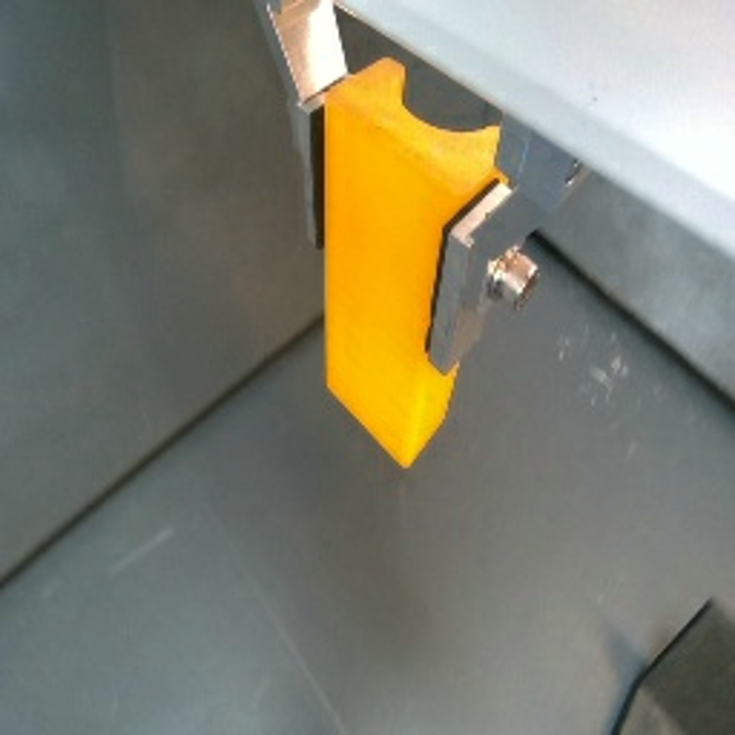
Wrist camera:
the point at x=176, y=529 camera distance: 8.3 in
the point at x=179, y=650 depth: 7.4 in
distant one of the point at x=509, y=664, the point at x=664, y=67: the point at x=509, y=664
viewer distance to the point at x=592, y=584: 8.5 in
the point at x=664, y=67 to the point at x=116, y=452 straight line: 8.8 in
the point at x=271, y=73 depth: 9.3 in
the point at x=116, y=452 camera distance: 8.2 in
